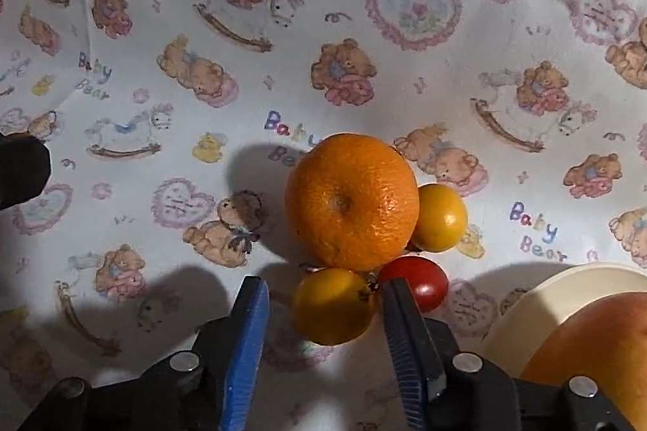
Q1. Ignore everything else; how wide is the small orange fruit at (352, 195)?
A1. Approximately 4.8 cm.

Q2. From the camera's point of view, which is nearer: the apple at (644, 336) or the small orange fruit at (352, 195)?
A2. The apple.

